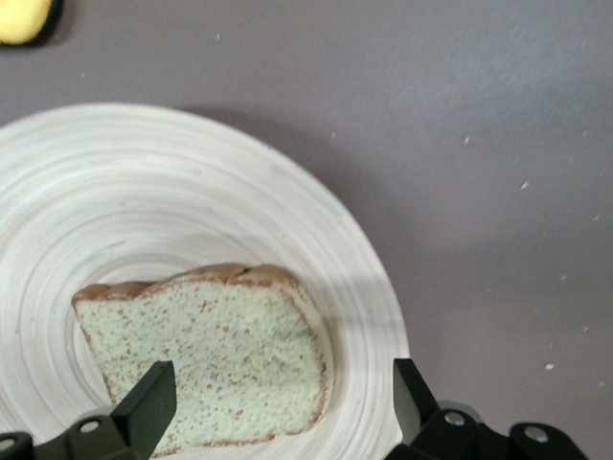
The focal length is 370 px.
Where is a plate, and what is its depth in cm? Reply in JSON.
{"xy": [120, 192], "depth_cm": 20.7}
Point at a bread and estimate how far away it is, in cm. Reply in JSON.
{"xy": [241, 333], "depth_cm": 20.6}
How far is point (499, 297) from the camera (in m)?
0.231
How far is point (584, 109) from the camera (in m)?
0.204
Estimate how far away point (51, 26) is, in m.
0.216
